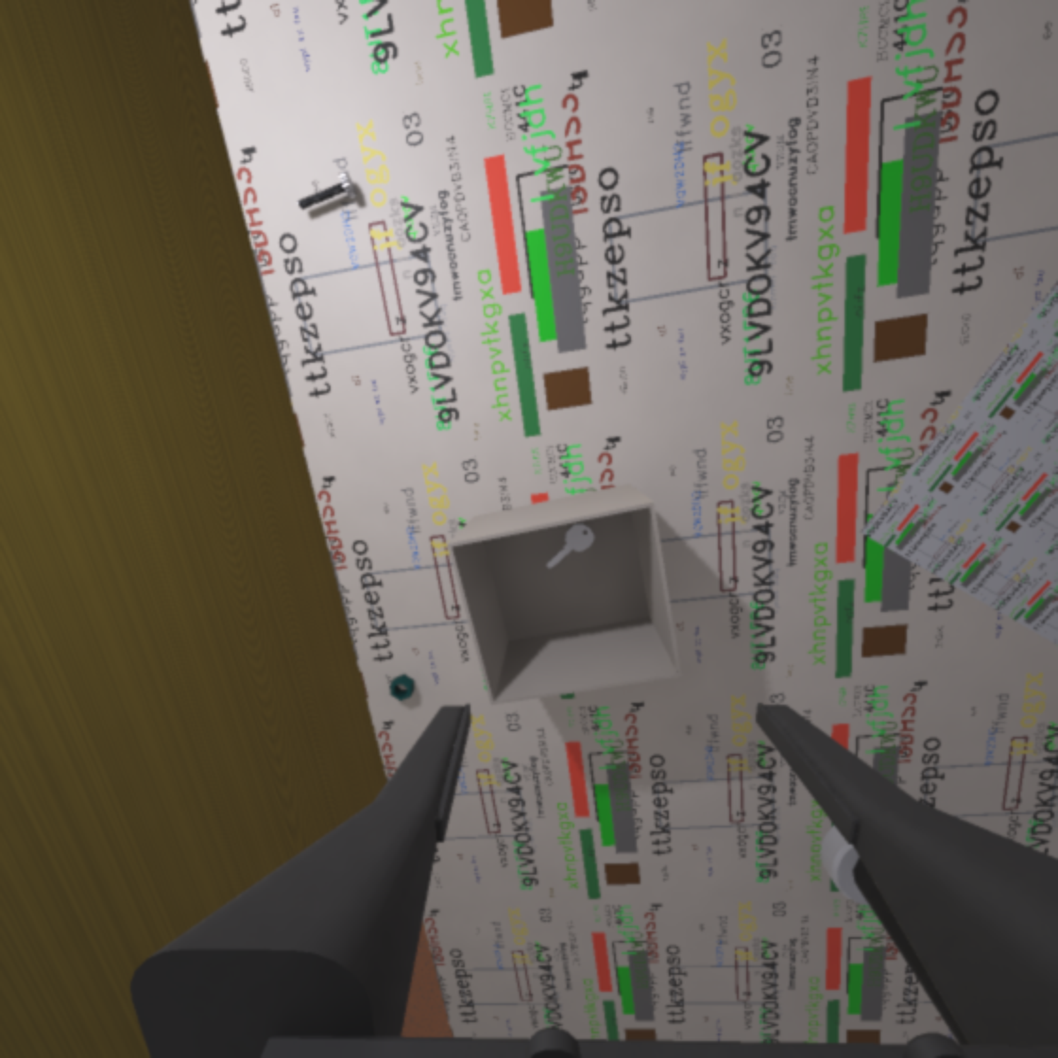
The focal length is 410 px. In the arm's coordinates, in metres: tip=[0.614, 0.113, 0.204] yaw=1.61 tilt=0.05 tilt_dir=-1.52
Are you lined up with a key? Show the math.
Key: pixel (575, 541)
Spot straight below the gripper: (575, 516)
Gap right in the image: about -0.001 m
Gap up in the image: about -0.020 m
Image right, in the arm's axes = (cos(yaw), sin(yaw)) = (cos(1.61), sin(1.61)) = (-0.039, 0.999)
Image up, in the arm's axes = (-sin(yaw), cos(yaw)) = (-0.999, -0.039)
Move = gap right * image right + gap up * image up = -0.001 * (-0.039, 0.999) + (-0.020) * (-0.999, -0.039) = (0.020, 0.000) m
New position = tip + move = (0.614, 0.113) + (0.020, 0.000) = (0.634, 0.113) m
Distance to move = sqrt(0.020^2 + 0.000^2) = 0.02000 m
Lined up (within 0.02 m)? 0.02000 >= 0.02, so no
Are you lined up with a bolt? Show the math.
Bolt: pixel (329, 191)
Spot straight below the gripper: (575, 516)
Gap right in the image: about -0.172 m
Gap up in the image: about 0.233 m
Image right, in the arm's axes = (cos(yaw), sin(yaw)) = (cos(1.61), sin(1.61)) = (-0.039, 0.999)
Image up, in the arm's axes = (-sin(yaw), cos(yaw)) = (-0.999, -0.039)
Move = gap right * image right + gap up * image up = -0.172 * (-0.039, 0.999) + 0.233 * (-0.999, -0.039) = (-0.226, -0.181) m
New position = tip + move = (0.614, 0.113) + (-0.226, -0.181) = (0.388, -0.068) m
Distance to move = sqrt((-0.226)^2 + (-0.181)^2) = 0.290 m
Lined up (within 0.02 m)? 0.290 >= 0.02, so no
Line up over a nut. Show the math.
Nut: pixel (397, 690)
Spot straight below the gripper: (575, 516)
Gap right in the image: about -0.163 m
Gap up in the image: about -0.163 m
Image right, in the arm's axes = (cos(yaw), sin(yaw)) = (cos(1.61), sin(1.61)) = (-0.039, 0.999)
Image up, in the arm's axes = (-sin(yaw), cos(yaw)) = (-0.999, -0.039)
Move = gap right * image right + gap up * image up = -0.163 * (-0.039, 0.999) + (-0.163) * (-0.999, -0.039) = (0.169, -0.156) m
New position = tip + move = (0.614, 0.113) + (0.169, -0.156) = (0.783, -0.043) m
Distance to move = sqrt(0.169^2 + (-0.156)^2) = 0.230 m
Lined up already (within 0.02 m)? 0.230 >= 0.02, so no
